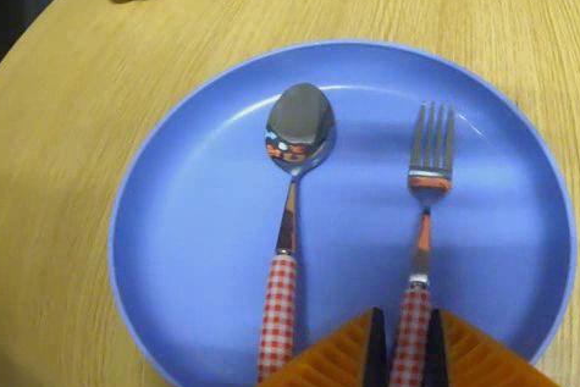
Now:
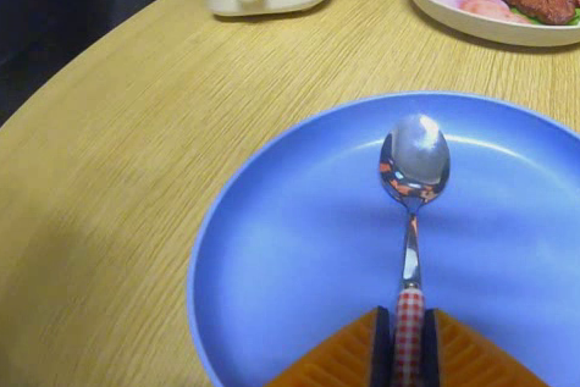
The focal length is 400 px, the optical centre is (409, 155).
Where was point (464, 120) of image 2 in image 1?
[347, 66]
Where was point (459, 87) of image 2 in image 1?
[345, 25]
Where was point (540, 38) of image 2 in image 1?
out of view
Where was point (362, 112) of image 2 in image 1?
[248, 74]
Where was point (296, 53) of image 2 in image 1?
[186, 20]
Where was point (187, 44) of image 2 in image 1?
[90, 31]
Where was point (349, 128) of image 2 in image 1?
[239, 91]
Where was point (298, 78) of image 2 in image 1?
[189, 45]
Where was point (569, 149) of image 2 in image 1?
[449, 78]
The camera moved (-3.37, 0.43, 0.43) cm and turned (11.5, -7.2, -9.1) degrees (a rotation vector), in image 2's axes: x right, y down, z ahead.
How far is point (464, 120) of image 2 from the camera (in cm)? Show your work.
Same point in image 1: (347, 66)
Lens distortion: too large to triangulate
Estimated depth ≈ 21.6 cm
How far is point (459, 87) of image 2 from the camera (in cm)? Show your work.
Same point in image 1: (345, 25)
Lens distortion: too large to triangulate
Estimated depth ≈ 27.3 cm
